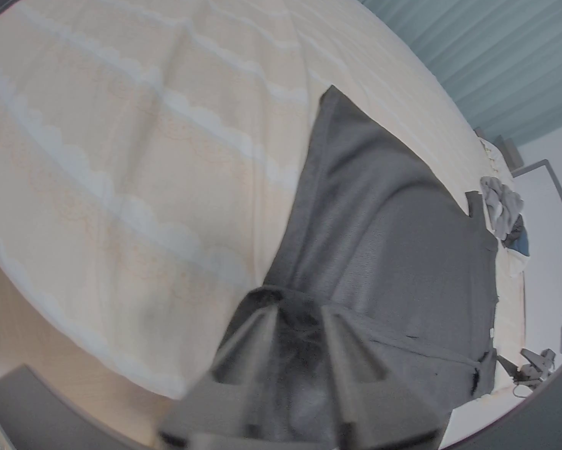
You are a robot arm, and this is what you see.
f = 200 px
Verify: the spot at pixel <203, 117> has smaller depth from the camera than the spot at pixel <209, 324>. Return a boolean.
=> False
Estimate how far from the lens the spot at pixel <289, 127> is.
=> 14.7 centimeters
What distance separates the spot at pixel <264, 49> from the camera?
=> 16.1 centimeters
Give me the direct distance from the spot at pixel <289, 127> to the spot at pixel <366, 252>.
=> 11.7 centimeters
Of the spot at pixel <366, 252> and the spot at pixel <315, 268>, which is a longer way from the camera?
=> The spot at pixel <366, 252>
